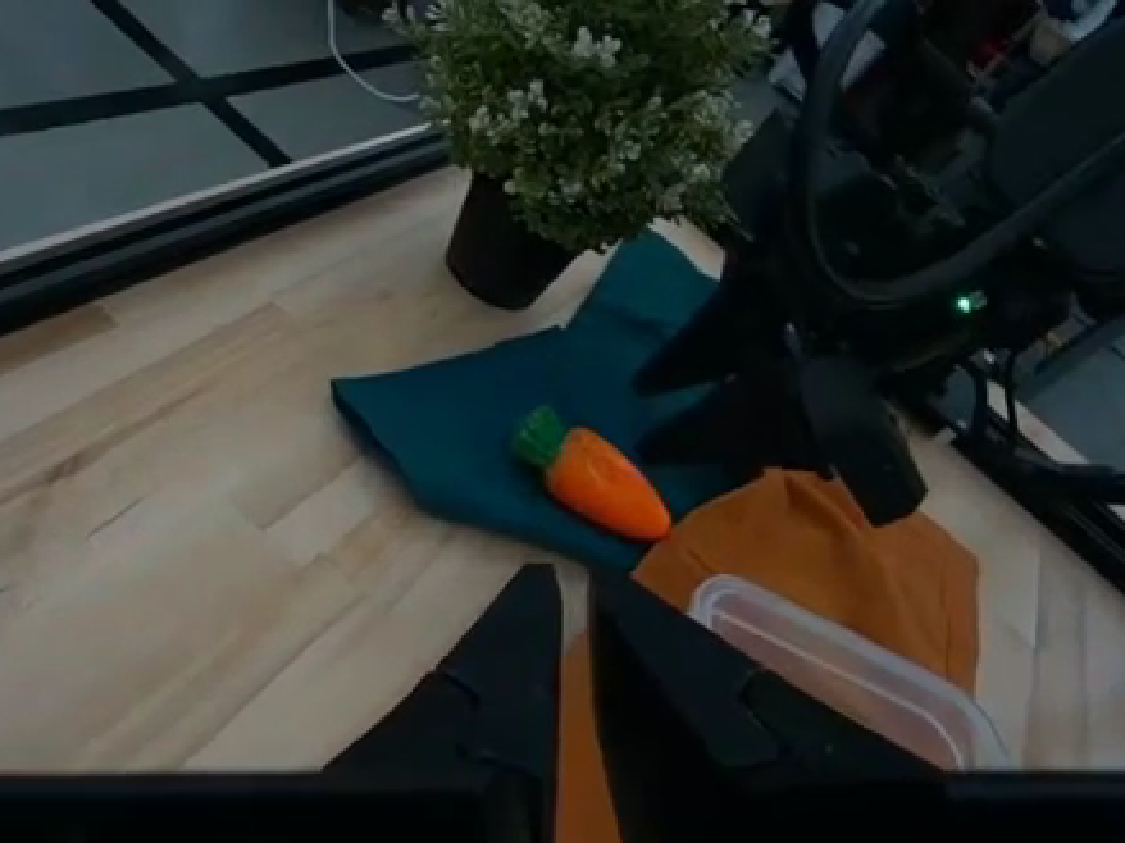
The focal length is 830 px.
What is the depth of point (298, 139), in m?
2.180
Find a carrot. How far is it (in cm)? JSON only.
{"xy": [600, 485], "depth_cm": 40.4}
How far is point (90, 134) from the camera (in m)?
1.799
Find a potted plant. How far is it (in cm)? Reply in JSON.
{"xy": [577, 103], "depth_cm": 38.2}
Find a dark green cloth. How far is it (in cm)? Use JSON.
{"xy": [434, 413], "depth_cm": 41.6}
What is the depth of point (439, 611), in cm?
35.9
